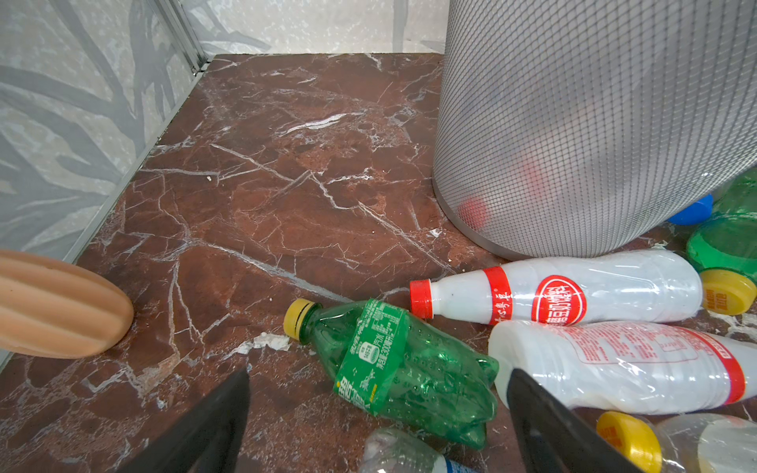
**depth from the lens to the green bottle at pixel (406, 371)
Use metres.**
Roughly 0.179 metres.

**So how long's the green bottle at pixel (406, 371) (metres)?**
Roughly 0.156 metres.

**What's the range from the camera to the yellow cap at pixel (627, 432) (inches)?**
Roughly 6.2 inches.

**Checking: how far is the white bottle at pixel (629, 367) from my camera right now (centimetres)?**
Roughly 16.2 centimetres.

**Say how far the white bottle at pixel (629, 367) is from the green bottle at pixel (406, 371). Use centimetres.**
Roughly 13.6 centimetres.

